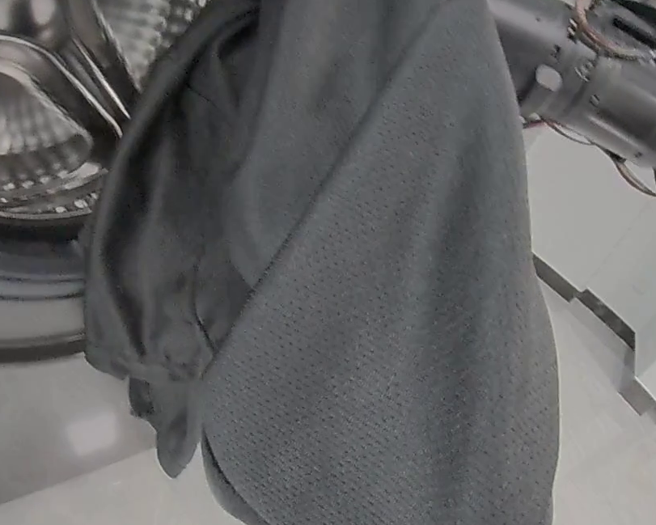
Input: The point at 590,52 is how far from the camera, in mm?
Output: 168 mm
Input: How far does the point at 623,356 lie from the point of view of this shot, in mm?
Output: 1992 mm
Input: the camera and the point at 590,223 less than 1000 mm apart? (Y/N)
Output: N
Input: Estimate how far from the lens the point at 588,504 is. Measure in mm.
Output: 845 mm
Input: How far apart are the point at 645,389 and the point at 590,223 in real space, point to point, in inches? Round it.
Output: 38 in
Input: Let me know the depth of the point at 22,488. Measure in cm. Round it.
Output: 33 cm
